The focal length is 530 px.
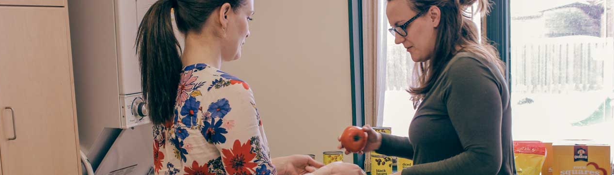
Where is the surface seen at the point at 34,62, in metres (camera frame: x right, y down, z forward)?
(-1.06, -0.10, 2.04)

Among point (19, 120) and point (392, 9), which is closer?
point (392, 9)

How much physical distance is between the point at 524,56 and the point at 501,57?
0.11 m

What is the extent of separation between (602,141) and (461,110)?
1.82 metres

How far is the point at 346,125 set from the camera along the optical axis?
2747mm

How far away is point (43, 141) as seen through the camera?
2.11 metres

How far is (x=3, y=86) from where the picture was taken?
1960 mm

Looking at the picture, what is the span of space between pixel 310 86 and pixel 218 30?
5.47 ft

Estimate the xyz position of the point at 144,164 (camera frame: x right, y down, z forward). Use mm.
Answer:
(-789, 372, 2546)

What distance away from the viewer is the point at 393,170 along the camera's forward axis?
2767 mm

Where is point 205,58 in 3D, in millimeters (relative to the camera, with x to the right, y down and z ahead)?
(-210, -60, 1082)

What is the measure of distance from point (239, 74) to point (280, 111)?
293mm

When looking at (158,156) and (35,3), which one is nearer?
(158,156)

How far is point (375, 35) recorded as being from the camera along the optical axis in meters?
2.68

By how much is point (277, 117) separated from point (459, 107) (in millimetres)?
1733

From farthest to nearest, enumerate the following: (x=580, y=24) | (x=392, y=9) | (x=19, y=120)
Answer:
1. (x=580, y=24)
2. (x=19, y=120)
3. (x=392, y=9)

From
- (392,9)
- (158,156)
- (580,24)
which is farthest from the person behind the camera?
(580,24)

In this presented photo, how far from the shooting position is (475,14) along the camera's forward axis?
139 centimetres

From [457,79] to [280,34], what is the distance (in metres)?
1.69

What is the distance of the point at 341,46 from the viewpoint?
270cm

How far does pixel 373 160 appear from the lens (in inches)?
95.0

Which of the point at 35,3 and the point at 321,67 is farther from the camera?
the point at 321,67

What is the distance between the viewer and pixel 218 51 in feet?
3.63
